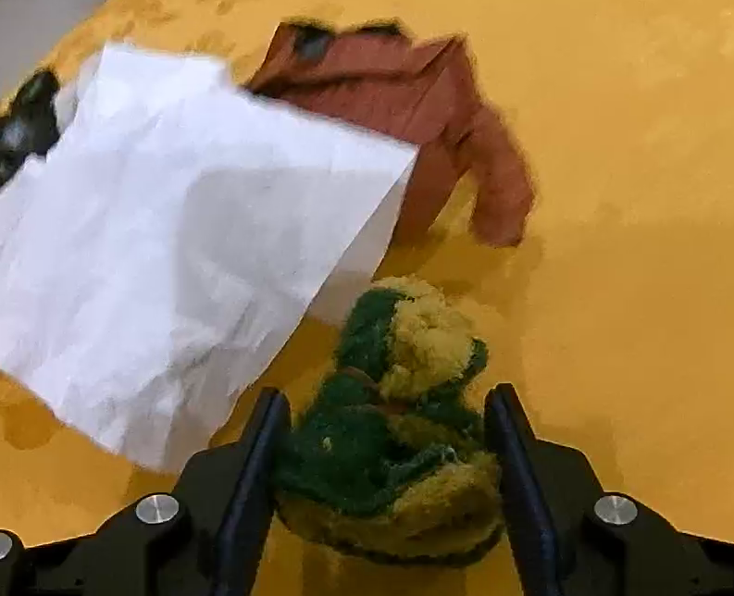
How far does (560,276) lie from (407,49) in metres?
0.087

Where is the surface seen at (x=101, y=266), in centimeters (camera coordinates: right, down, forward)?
(-7.1, -0.8, 14.1)

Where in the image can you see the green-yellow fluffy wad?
(393, 397)

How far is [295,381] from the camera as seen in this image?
163mm

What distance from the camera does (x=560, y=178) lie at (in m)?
0.206

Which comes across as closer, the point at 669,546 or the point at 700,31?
the point at 669,546

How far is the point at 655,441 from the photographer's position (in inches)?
5.50

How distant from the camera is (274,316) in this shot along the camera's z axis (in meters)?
0.135

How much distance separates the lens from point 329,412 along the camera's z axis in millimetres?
110

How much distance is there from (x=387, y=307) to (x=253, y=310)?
0.035m

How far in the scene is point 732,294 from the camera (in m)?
0.165

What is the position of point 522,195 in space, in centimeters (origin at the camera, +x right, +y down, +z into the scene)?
(5.1, -3.3, 17.9)

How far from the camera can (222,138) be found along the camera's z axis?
0.145 m

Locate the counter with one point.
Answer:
(717, 212)

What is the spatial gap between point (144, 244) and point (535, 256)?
0.121 metres

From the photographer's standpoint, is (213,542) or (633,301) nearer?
(213,542)

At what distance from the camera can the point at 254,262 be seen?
13.6cm

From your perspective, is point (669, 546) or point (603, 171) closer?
point (669, 546)

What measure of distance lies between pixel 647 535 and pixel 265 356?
0.096 m
